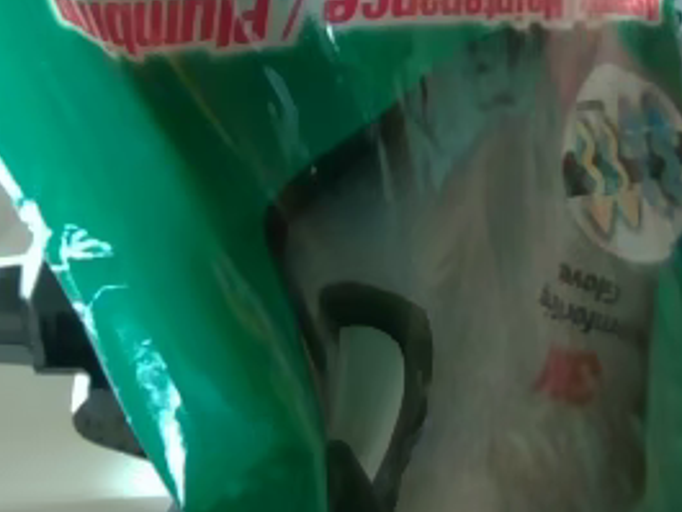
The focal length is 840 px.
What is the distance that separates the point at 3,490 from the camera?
183.10 inches

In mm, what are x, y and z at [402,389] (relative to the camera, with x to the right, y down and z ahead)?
(7, 15, 100)

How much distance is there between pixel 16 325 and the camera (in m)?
0.414

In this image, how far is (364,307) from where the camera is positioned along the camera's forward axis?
3.82 inches

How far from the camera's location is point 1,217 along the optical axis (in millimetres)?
357

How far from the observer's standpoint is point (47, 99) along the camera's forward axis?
0.070 m

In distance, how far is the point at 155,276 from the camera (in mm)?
70

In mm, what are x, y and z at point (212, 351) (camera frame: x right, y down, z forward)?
(-11, 8, 70)

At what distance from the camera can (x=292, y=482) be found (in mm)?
70

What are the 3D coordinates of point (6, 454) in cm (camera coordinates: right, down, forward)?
(-178.1, 104.8, 443.1)

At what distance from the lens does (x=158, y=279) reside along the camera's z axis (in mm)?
70

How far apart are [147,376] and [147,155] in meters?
0.019

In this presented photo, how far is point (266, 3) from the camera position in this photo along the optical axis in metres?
0.091
